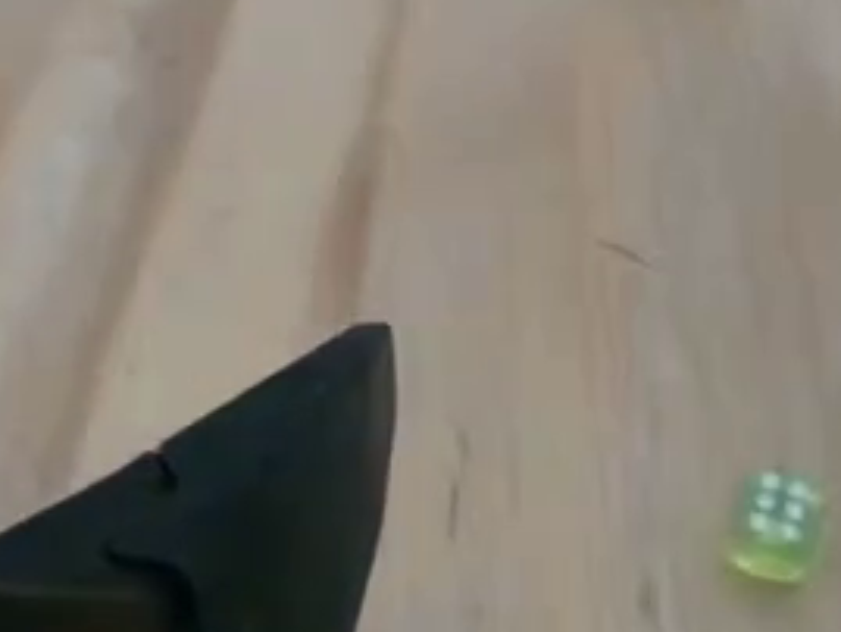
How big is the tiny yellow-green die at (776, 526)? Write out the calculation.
Real size ≈ 1.8 cm
Edge pixels: (766, 578), (788, 474)
Apparent size = √((788 - 766)² + (578 - 474)²) = 106 px
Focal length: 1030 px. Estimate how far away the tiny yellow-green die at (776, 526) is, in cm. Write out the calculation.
Depth = focal length · real size / apparent size = 1030 · 1.8 / 106 = 17.5 cm
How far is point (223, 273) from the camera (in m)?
0.22
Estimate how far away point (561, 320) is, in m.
0.21
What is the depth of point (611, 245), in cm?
22.2
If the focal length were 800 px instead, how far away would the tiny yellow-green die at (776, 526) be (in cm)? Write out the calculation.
Depth = focal length · real size / apparent size = 800 · 1.8 / 106 = 13.6 cm
